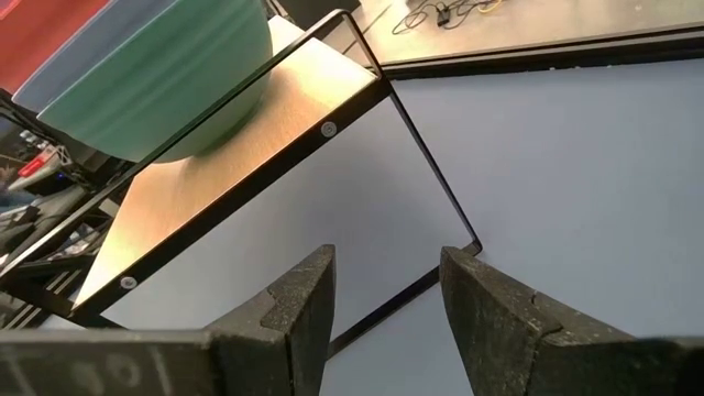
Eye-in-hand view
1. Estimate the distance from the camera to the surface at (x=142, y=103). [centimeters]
It's roughly 18.0 centimetres from the lens.
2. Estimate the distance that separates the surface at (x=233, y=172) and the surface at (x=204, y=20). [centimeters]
Roughly 8.0 centimetres in a straight line.
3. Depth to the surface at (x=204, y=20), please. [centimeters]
18.1 centimetres or so.
